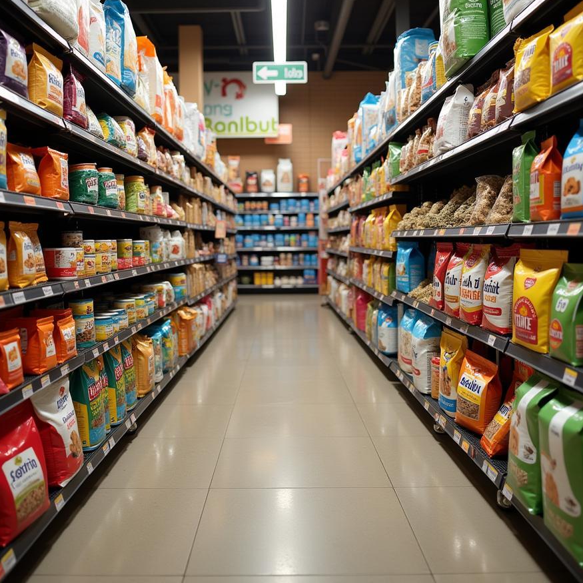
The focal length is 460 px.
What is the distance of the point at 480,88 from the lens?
238cm

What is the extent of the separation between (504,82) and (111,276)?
2139 mm

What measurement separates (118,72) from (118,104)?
7.8 inches

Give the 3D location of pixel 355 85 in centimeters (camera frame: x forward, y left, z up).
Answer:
(1079, -152, 490)

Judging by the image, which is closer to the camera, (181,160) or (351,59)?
(181,160)

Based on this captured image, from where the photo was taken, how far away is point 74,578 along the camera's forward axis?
5.18 ft

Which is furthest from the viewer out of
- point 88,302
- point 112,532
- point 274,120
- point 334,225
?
point 274,120

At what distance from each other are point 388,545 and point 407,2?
7286 millimetres

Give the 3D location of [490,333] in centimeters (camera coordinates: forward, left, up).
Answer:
(204, -87, -18)

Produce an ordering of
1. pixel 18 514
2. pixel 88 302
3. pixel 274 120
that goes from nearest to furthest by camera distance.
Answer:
pixel 18 514 → pixel 88 302 → pixel 274 120

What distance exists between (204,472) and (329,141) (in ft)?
32.1

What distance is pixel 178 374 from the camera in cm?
413

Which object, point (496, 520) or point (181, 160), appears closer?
point (496, 520)

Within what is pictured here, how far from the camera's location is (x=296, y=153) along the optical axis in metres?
11.0

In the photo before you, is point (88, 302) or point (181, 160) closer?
point (88, 302)

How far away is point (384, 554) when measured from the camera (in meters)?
1.70

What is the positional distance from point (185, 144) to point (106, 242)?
2.12 m

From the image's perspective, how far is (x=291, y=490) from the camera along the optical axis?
2.14 metres

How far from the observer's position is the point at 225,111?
9629mm

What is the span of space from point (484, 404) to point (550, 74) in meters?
1.37

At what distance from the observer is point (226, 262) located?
7627 mm

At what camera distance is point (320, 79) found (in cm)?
1081

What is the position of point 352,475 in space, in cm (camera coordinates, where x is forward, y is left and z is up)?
(229, -30, -90)
